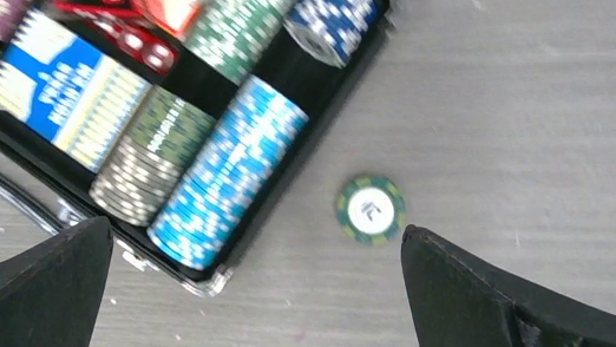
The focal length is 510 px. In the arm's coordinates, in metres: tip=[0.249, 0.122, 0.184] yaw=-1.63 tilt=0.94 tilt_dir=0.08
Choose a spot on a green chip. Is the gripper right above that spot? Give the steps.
Green chip: pixel (368, 201)
Going straight down, the gripper lands at: (306, 217)
Error right in the picture ≈ 0.038 m
Error up in the picture ≈ 0.010 m
Picture right, in the arm's axes = (cos(yaw), sin(yaw)) = (cos(-1.63), sin(-1.63)) = (-0.059, -0.998)
Picture up, in the arm's axes = (-sin(yaw), cos(yaw)) = (0.998, -0.059)
Move = error right × picture right + error up × picture up = 0.038 × (-0.059, -0.998) + 0.010 × (0.998, -0.059) = (0.008, -0.039) m
New position = tip + move = (0.249, 0.122) + (0.008, -0.039) = (0.257, 0.083) m
Length of the move = √(0.008² + (-0.039)²) = 0.040 m
Lined up (within 0.02 m)? 0.040 ≥ 0.02, so no
